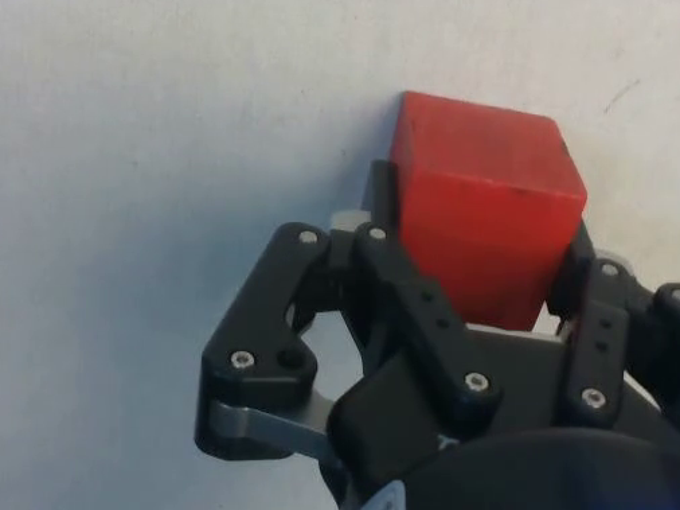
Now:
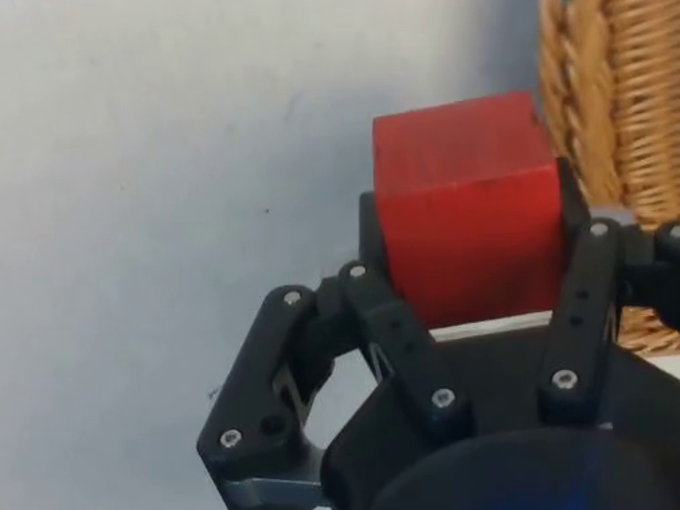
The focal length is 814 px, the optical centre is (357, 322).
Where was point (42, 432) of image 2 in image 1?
[82, 442]
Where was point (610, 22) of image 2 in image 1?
out of view
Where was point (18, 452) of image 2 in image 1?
[36, 462]
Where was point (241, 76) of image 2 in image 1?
[583, 38]
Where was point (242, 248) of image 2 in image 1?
hidden
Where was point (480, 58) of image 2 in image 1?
out of view
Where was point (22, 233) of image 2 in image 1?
[179, 181]
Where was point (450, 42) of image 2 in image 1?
out of view
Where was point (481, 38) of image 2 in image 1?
out of view
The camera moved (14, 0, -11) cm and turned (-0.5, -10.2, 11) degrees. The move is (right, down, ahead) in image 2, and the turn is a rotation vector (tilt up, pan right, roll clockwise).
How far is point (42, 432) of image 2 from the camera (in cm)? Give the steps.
Same point in image 1: (82, 442)
Lens distortion: small
Corrected for the turn = (82, 442) rotated by (0.5, 10.2, -11) degrees = (261, 465)
Parallax in x = 261 - 42 = 219 px
Pixels from centre = 261 - 357 = -96 px
Depth = (focal length * move right - pixels from centre * move ahead) / parallax = (814 * 14 - (-96) * (-11)) / 219 = (11396 - 1056) / 219 = 10340 / 219 = 47.2 cm
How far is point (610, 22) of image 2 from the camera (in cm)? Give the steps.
Same point in image 1: out of view, so can't triangulate
Depth ~ 30.9 cm
